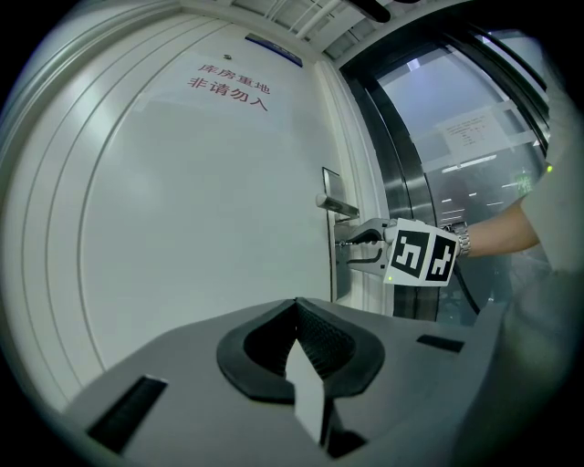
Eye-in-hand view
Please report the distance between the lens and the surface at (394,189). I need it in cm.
52.4 cm.

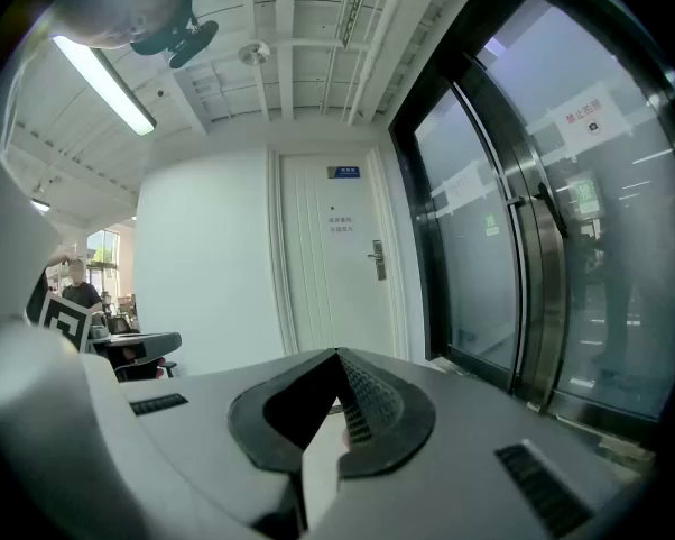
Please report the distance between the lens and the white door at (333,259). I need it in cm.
130.6 cm.

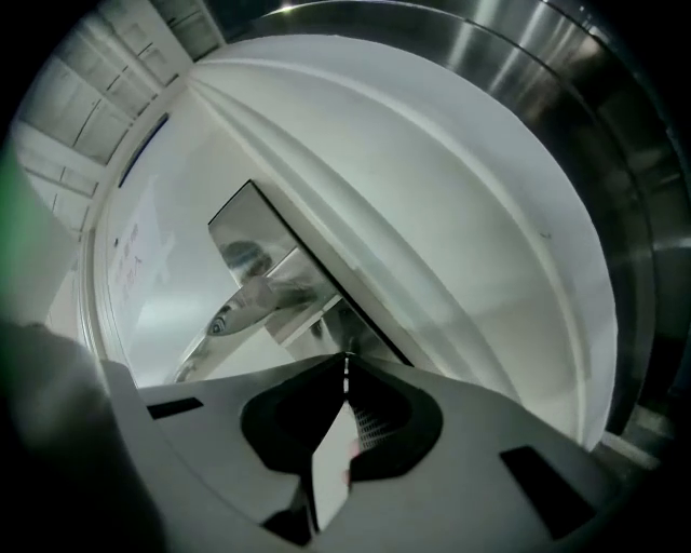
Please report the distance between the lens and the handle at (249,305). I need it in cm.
7.3 cm.

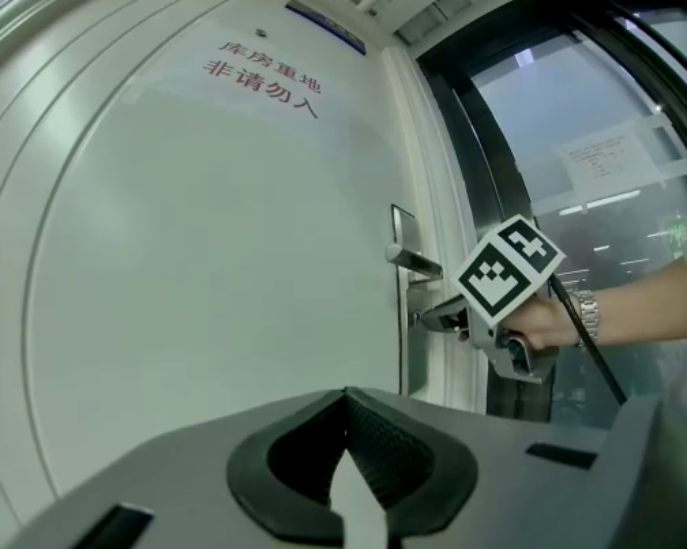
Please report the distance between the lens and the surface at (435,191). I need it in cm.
41.2 cm.

